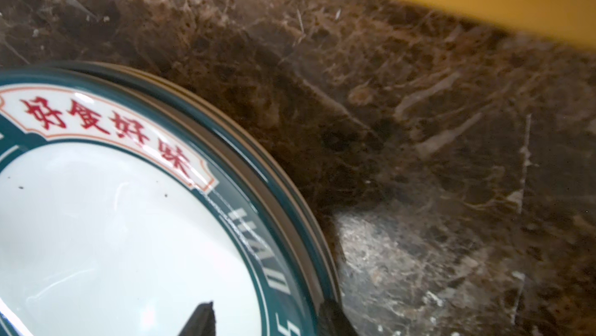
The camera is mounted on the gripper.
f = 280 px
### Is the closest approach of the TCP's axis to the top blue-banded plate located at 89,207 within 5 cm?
no

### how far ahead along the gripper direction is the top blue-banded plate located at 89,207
4.6 cm

